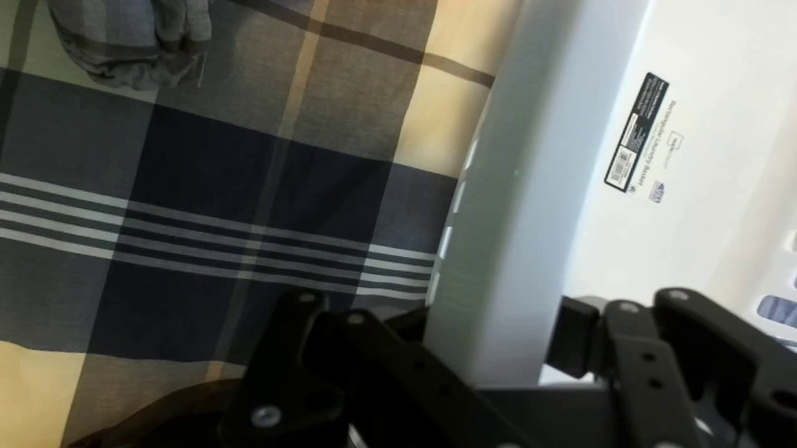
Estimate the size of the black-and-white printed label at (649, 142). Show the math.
Actual size ≈ 9.4 cm
Opposite edges: (631, 194), (670, 85)
Apparent size = √((670 − 631)² + (194 − 85)²) = 116 px
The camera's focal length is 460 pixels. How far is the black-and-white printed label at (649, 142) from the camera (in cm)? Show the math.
Depth = focal length × actual size / apparent size = 460 × 9.4 / 116 = 37.3 cm
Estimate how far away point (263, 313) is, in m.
0.320
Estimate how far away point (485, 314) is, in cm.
11.4
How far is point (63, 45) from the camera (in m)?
0.236
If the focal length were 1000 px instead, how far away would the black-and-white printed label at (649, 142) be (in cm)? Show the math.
Depth = focal length × actual size / apparent size = 1000 × 9.4 / 116 = 81.0 cm
